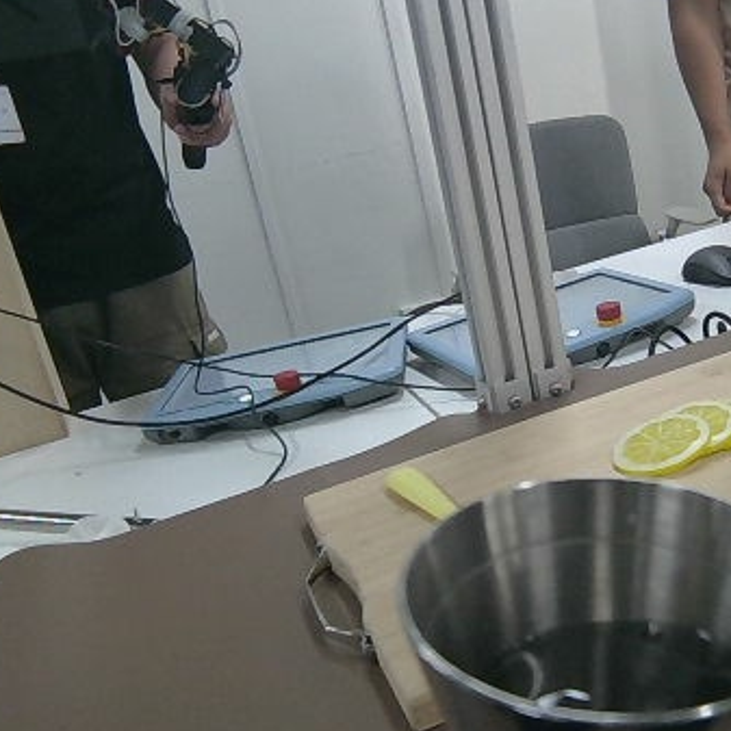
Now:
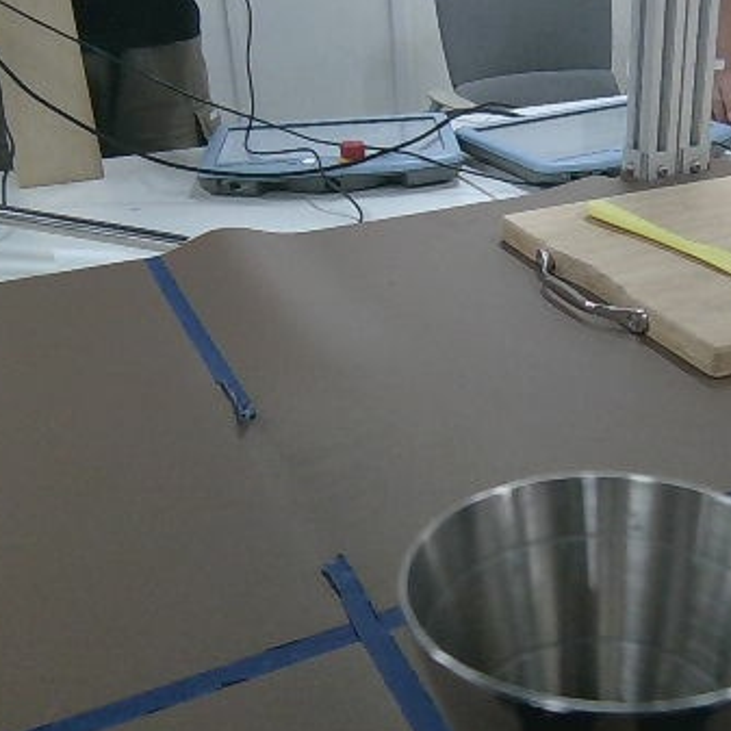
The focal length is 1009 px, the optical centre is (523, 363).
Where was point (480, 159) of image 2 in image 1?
[431, 363]
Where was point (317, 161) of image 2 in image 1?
[252, 398]
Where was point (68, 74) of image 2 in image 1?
[22, 349]
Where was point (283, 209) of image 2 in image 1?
[215, 454]
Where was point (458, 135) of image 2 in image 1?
[409, 341]
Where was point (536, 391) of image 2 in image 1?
out of view
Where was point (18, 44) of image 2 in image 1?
out of view
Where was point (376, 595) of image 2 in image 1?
out of view
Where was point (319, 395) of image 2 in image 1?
out of view
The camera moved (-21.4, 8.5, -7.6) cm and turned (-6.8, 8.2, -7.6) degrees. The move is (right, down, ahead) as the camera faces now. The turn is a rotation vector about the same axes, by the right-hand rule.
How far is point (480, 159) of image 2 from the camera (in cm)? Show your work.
Match in image 1: (431, 363)
Lens distortion: small
With the camera's turn undone = (431, 363) rotated by (6.8, -8.2, 7.6) degrees = (290, 219)
Parallax in x = 290 - 480 = -190 px
Pixels from centre = 290 - 523 = -233 px
Depth = (focal length * move right - pixels from centre * move ahead) / parallax = (1009 * (-21.4) - (-233) * (-7.6)) / (-190) = (-21592.6 - 1770.8) / (-190) = -23363.4 / (-190) = 123.0 cm
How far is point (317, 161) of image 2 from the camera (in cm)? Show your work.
Match in image 1: (252, 398)
Lens distortion: small
With the camera's turn undone = (252, 398) rotated by (6.8, -8.2, 7.6) degrees = (94, 229)
Parallax in x = 94 - 317 = -223 px
Pixels from centre = 94 - 523 = -429 px
Depth = (focal length * move right - pixels from centre * move ahead) / parallax = (1009 * (-21.4) - (-429) * (-7.6)) / (-223) = (-21592.6 - 3260.4) / (-223) = -24853 / (-223) = 111.4 cm
